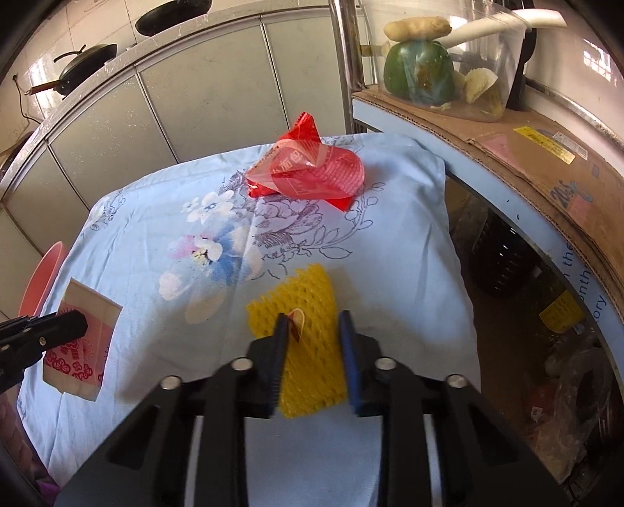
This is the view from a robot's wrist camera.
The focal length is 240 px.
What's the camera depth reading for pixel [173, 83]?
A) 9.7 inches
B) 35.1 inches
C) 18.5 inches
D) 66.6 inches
C) 18.5 inches
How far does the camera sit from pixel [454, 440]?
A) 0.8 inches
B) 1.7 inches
B) 1.7 inches
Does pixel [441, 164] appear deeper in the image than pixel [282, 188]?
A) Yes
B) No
A) Yes
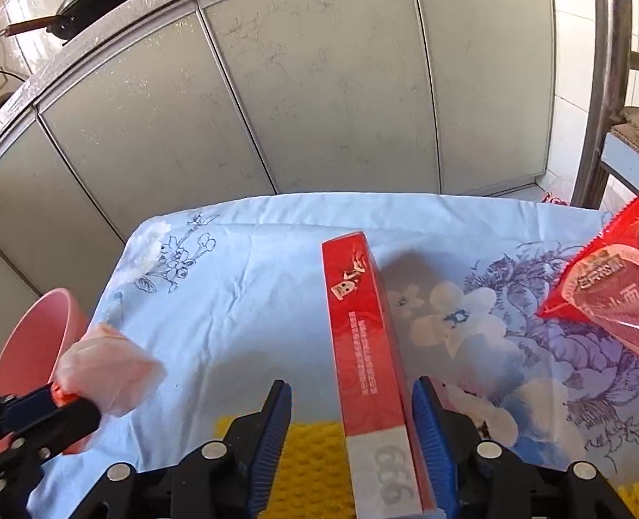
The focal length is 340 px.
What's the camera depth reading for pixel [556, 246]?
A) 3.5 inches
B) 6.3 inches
B) 6.3 inches
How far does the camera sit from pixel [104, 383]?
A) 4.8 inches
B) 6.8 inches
A) 4.8 inches
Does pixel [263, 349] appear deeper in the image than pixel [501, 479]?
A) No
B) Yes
B) Yes
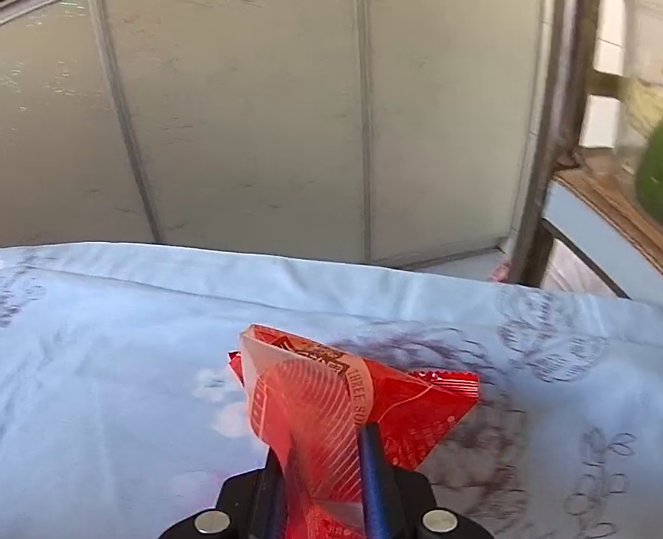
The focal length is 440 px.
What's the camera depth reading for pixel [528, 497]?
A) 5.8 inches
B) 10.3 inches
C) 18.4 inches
A) 5.8 inches
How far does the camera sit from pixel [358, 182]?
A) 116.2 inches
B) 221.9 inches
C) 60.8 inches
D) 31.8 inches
D) 31.8 inches
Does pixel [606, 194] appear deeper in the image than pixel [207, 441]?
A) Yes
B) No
A) Yes
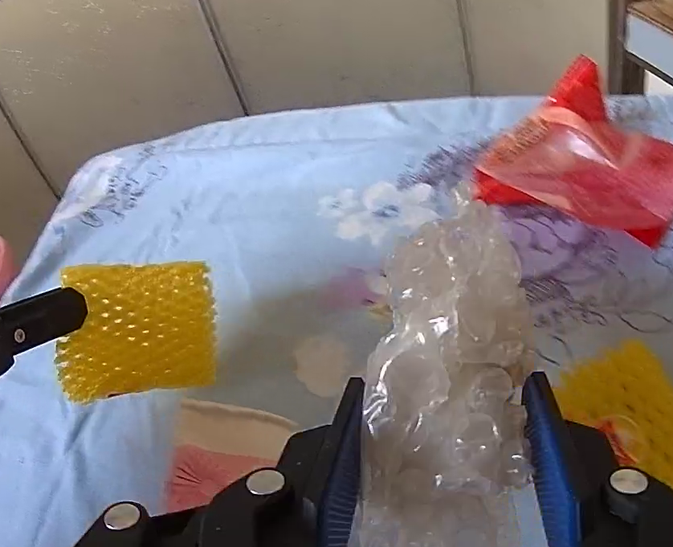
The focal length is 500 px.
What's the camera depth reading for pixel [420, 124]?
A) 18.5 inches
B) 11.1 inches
B) 11.1 inches
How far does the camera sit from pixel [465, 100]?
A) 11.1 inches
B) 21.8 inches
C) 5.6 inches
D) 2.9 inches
A) 11.1 inches
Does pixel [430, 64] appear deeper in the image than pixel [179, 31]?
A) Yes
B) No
A) Yes
